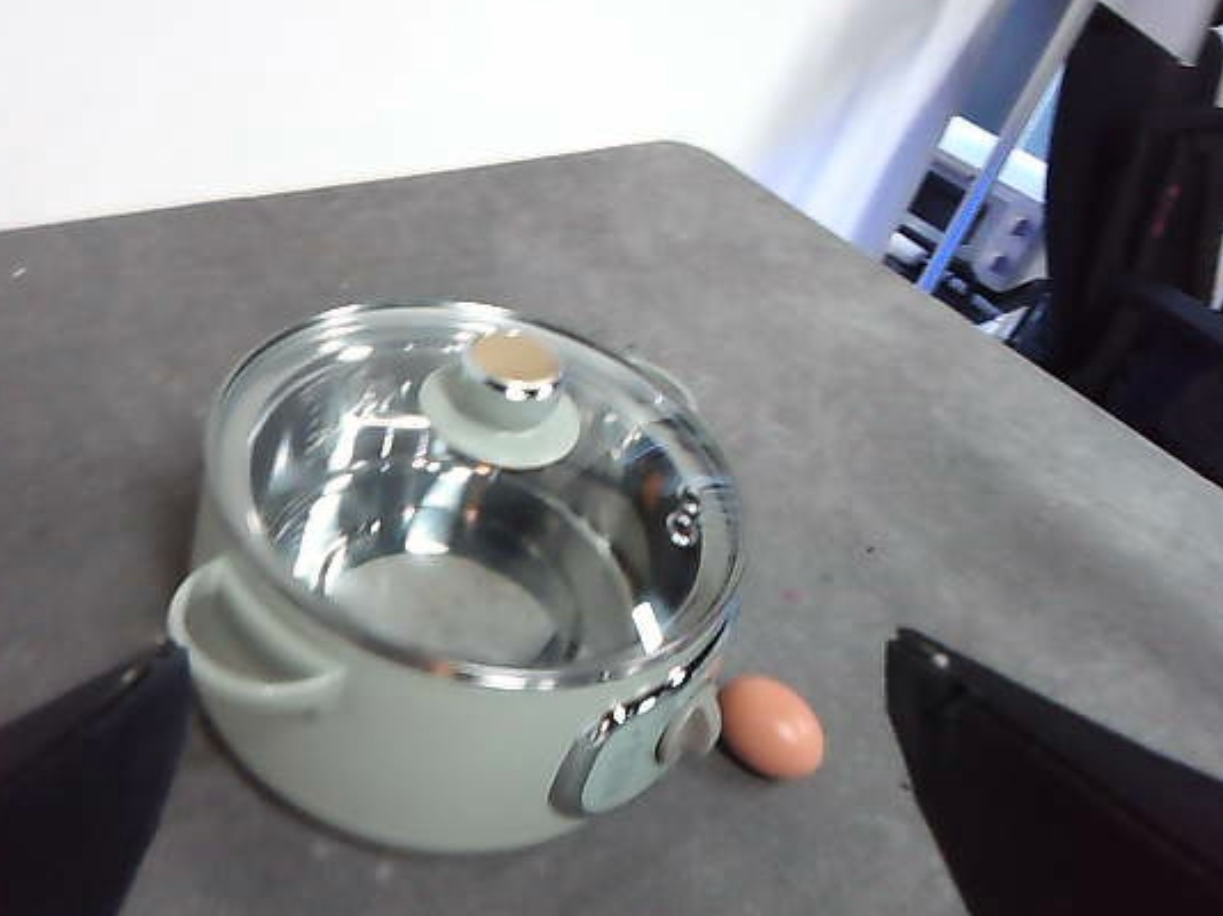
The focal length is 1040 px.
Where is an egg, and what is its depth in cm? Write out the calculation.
Position in the image: (768, 722)
Edge pixels: (771, 678), (771, 775)
Apparent size = 775 − 678 = 97 px
Actual size ≈ 4.8 cm
Depth = focal length × actual size ÷ apparent size = 1040 × 4.8 ÷ 97 = 51.5 cm
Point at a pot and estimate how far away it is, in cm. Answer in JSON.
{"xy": [454, 607], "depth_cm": 56.7}
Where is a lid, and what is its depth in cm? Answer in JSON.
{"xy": [468, 486], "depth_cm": 57.4}
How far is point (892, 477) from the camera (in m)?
0.773
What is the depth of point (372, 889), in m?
0.446
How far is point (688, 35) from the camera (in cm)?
111.7
